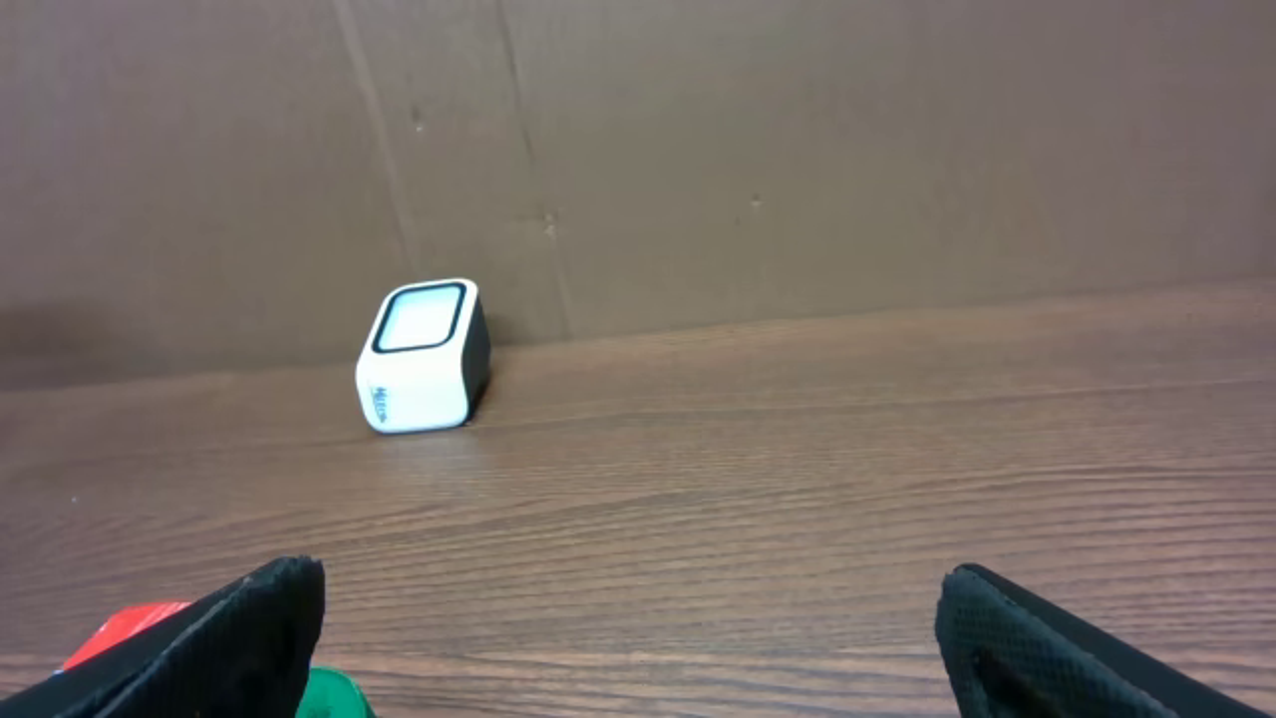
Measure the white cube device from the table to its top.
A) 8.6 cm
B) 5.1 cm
A
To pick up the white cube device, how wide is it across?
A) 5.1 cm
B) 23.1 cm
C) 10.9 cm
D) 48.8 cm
C
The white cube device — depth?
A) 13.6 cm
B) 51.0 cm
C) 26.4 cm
B
